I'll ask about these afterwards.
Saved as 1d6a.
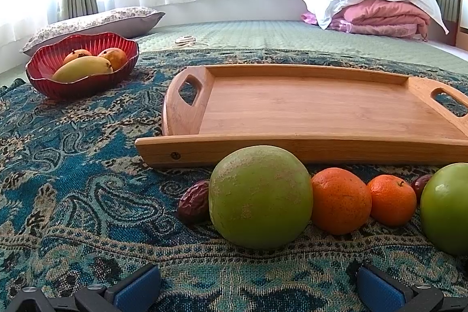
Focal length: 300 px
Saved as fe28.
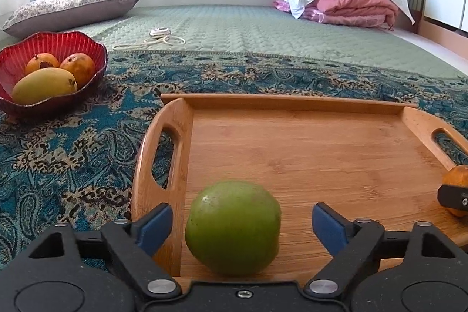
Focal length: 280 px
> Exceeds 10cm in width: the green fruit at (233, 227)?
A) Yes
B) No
B
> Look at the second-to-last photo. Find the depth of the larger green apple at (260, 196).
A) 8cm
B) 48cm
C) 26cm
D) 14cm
D
